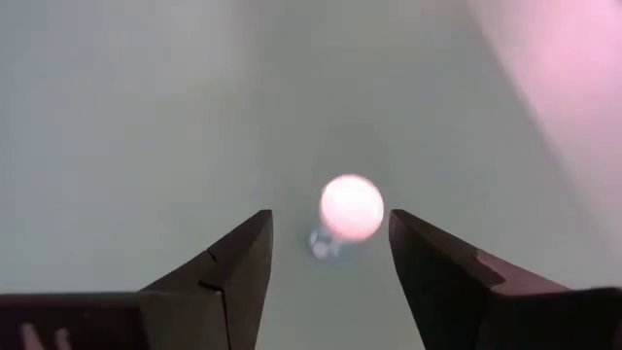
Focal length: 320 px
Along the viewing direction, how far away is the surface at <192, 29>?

0.242 m.

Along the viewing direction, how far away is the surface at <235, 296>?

0.065 m.

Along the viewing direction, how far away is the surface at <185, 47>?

0.233 m.

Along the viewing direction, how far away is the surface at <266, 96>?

0.223 m.

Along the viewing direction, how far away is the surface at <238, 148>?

0.203 m.

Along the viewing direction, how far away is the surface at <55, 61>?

0.213 m.

